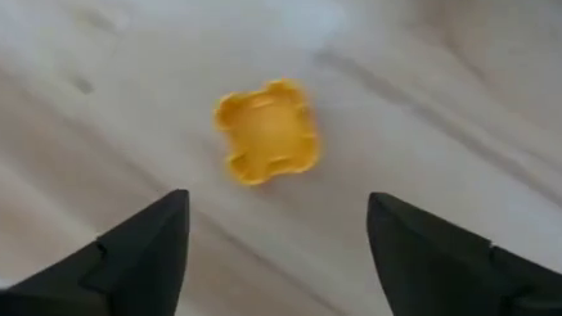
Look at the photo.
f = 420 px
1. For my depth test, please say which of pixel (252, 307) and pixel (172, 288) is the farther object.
pixel (252, 307)
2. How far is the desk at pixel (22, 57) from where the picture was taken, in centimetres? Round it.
17
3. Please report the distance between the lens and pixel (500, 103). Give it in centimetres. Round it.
15
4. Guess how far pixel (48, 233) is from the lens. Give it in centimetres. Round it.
17
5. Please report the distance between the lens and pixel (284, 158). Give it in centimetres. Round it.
15
